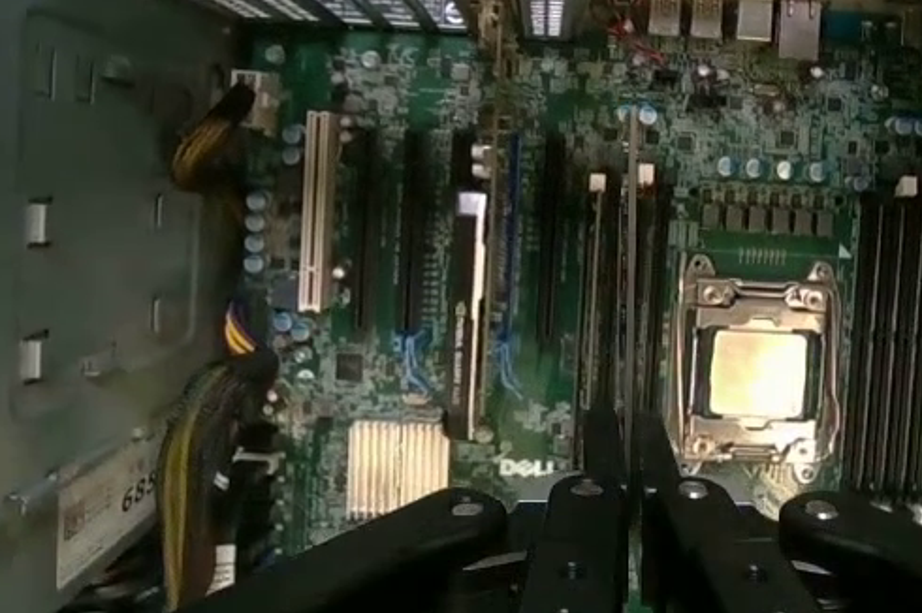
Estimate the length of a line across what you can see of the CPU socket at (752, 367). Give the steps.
Actual size ≈ 8.0 cm
Edges: (745, 458), (759, 282)
Size in pixels = √((759 - 745)² + (458 - 282)²) = 177 px
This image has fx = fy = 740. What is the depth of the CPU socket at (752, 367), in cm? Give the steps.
Depth = focal length × actual size / size in pixels = 740 × 8.0 / 177 = 33.4 cm
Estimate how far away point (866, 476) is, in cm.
33.7
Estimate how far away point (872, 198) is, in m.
0.332
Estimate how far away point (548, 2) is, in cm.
25.6
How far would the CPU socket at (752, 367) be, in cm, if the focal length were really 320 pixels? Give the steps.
Depth = focal length × actual size / size in pixels = 320 × 8.0 / 177 = 14.5 cm
